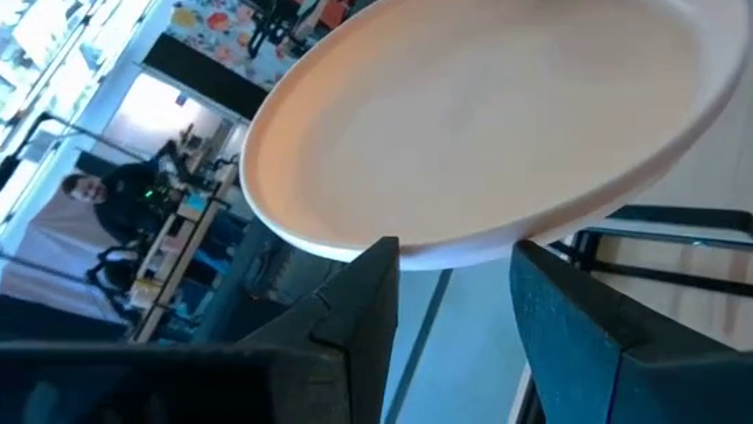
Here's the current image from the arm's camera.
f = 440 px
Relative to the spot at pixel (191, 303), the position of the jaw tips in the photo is higher.
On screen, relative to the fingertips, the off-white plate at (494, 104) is higher.
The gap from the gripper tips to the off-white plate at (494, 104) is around 9 centimetres.
